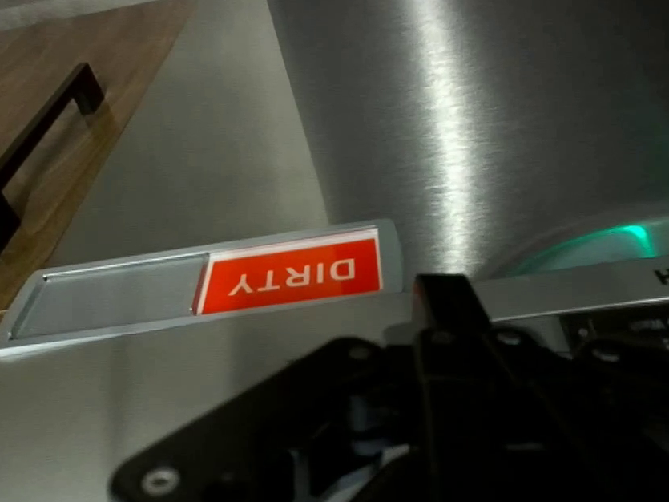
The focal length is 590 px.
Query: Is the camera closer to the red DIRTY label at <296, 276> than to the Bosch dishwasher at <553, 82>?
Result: yes
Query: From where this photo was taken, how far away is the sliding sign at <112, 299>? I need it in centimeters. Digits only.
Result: 25.9
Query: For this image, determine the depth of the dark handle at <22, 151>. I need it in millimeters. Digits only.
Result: 394
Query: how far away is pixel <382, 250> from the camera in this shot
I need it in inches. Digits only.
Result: 10.0
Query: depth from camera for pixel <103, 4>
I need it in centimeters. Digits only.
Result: 84.3
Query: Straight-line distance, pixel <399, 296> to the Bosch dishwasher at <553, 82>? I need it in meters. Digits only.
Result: 0.216
